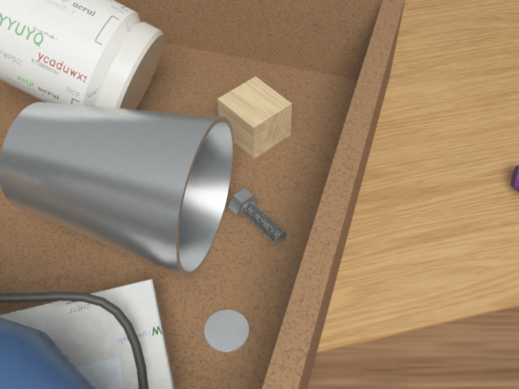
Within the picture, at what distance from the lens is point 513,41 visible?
1.617 ft

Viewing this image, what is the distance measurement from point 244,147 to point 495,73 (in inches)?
8.12

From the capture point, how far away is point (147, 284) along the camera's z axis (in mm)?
321

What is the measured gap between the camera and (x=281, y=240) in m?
0.365

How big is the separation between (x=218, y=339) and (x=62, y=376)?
124mm

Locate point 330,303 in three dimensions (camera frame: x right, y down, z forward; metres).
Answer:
(0.040, 0.061, 0.348)

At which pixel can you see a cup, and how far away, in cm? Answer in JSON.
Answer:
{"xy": [123, 177], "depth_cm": 30.3}

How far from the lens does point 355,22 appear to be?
0.424m

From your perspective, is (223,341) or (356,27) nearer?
(223,341)

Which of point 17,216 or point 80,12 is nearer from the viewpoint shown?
point 80,12

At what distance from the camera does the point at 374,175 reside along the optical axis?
40.7 cm

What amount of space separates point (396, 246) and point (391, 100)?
0.128 metres

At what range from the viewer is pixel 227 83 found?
460mm

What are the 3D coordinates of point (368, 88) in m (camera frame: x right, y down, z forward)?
(0.061, -0.060, 0.349)

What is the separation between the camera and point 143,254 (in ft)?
1.044

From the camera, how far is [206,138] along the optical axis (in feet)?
1.185

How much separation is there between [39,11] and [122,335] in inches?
7.24

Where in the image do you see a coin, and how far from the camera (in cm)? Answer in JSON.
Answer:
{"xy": [226, 331], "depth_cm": 33.3}
